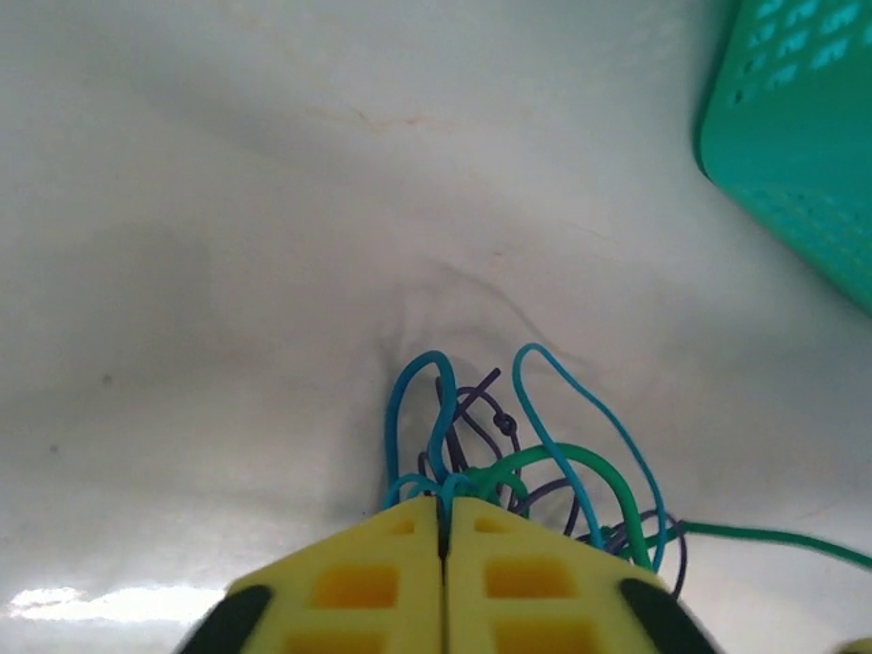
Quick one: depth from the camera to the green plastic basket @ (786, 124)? 0.149 m
